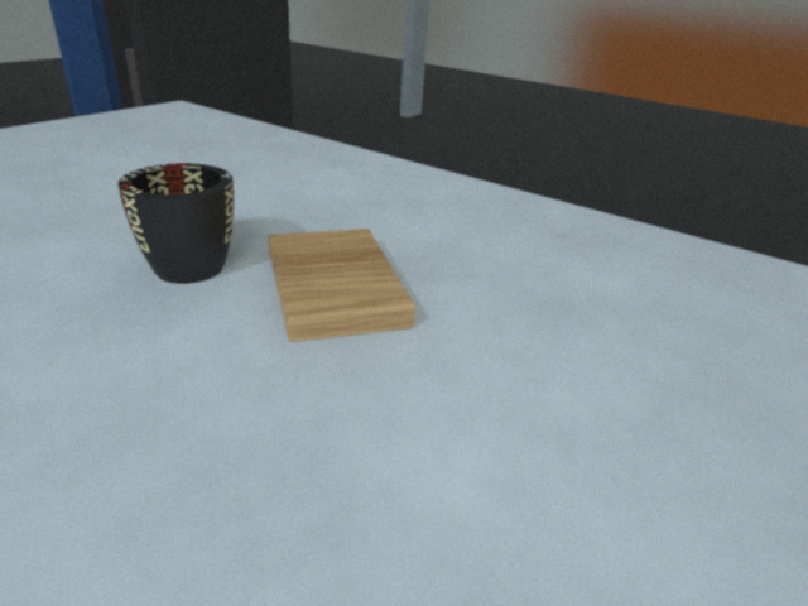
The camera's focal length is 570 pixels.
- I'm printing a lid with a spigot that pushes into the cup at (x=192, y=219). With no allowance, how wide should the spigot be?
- 3.7 cm
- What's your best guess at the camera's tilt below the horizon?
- 31°
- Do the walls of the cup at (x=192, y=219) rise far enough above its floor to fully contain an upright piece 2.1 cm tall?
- yep
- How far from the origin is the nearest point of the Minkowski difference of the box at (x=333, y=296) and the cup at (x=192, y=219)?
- 1.8 cm
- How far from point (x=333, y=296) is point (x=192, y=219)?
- 6.6 cm
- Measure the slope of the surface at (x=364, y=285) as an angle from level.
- 0°
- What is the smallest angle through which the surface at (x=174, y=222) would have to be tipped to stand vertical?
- 5°
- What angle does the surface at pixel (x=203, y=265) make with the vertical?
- 17°
